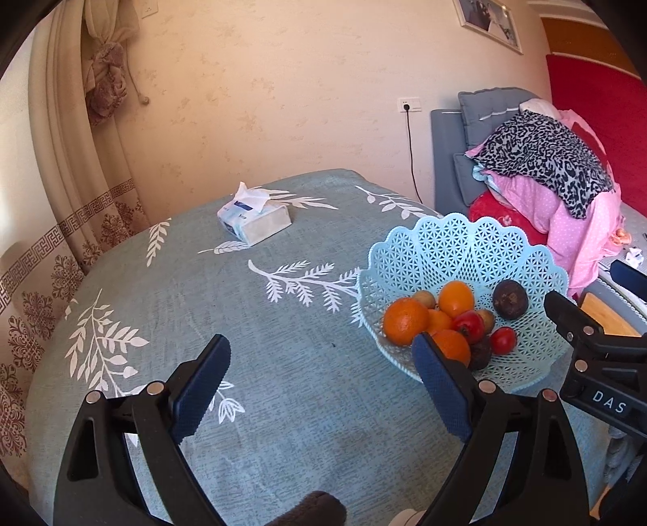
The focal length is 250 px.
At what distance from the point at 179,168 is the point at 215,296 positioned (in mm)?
961

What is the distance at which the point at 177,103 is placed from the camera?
801mm

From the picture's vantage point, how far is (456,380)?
71mm

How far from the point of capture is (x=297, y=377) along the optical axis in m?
0.207

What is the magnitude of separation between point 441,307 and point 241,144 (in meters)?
1.119

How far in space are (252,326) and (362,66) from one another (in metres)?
1.366

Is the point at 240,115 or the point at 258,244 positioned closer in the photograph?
the point at 258,244

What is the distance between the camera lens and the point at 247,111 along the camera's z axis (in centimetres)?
94.8

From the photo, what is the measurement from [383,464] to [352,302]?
0.173m

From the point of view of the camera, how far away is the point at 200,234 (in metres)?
0.475

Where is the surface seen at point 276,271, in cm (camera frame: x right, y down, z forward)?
(-6.0, 0.5, 33.7)

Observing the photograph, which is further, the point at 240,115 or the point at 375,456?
the point at 240,115

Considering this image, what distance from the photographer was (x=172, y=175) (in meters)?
0.960

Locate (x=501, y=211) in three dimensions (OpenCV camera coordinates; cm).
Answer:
(98.8, -30.3, 107.5)

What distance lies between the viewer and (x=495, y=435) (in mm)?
44

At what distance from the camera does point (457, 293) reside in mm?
203

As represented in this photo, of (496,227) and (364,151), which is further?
(364,151)

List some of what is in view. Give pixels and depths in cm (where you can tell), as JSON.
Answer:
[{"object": "light blue lattice fruit basket", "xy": [457, 247], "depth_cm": 26.4}, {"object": "tissue box", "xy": [253, 218], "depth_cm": 38.9}, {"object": "wooden stool", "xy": [606, 316]}, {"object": "teal leaf-print cloth", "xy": [201, 316], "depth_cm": 28.9}, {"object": "dark round fruit", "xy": [510, 299], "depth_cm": 18.9}]
